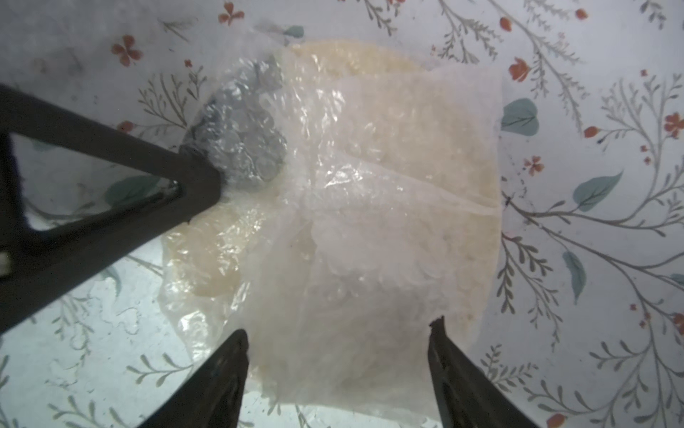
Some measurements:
[request] What move in the plane perpendicular to the gripper's axis makes the tool tip face the cream dinner plate located at x=207, y=255 head-on?
[a] left 7 centimeters and up 1 centimeter
[b] right 7 centimeters and up 1 centimeter
[reply] a
[request] By how much should the gripper move forward to bring its tips level with the cream dinner plate located at x=207, y=255?
[a] 4 centimeters
[b] 2 centimeters
[reply] a
